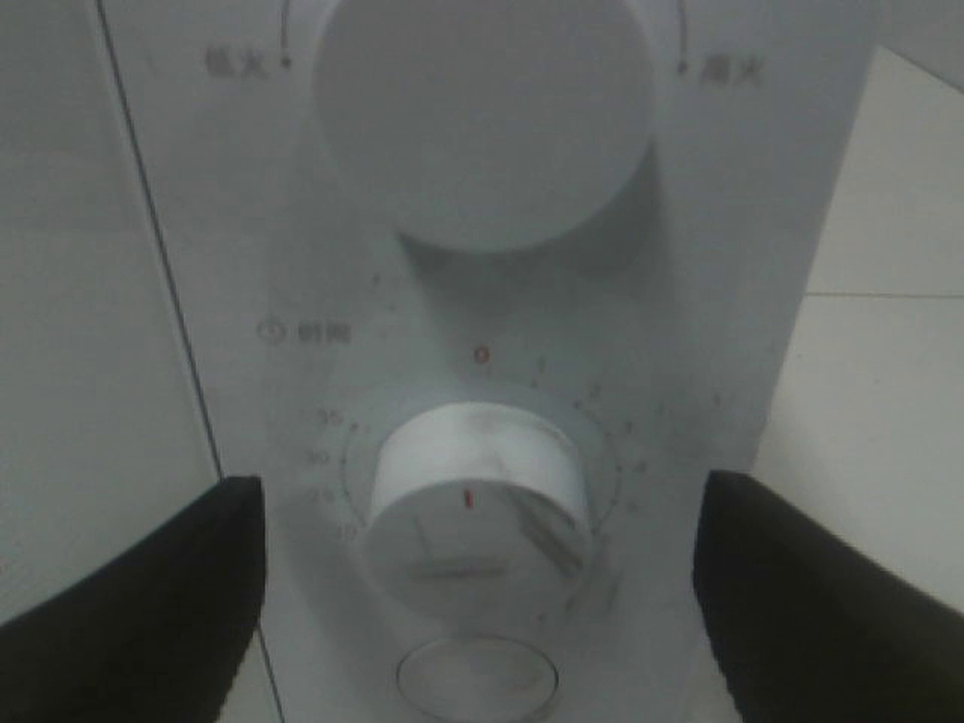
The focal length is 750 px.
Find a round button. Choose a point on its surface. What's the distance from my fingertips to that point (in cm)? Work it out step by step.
Where the fingertips would meet: at (482, 527), depth: about 12.0 cm
Round button: at (475, 683), depth: about 16.7 cm
Forward = object depth - fingertip depth = 16.7 - 12.0 = 4.7 cm
Right of the fingertips: about -0.2 cm
Down from the fingertips: about 4.6 cm
Straight-line distance = sqrt(forward^2 + right^2 + down^2) = sqrt(4.7^2 + (-0.2)^2 + 4.6^2) = 6.6 cm
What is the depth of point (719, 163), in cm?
10.0
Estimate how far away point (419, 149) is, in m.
0.08
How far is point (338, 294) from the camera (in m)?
0.11
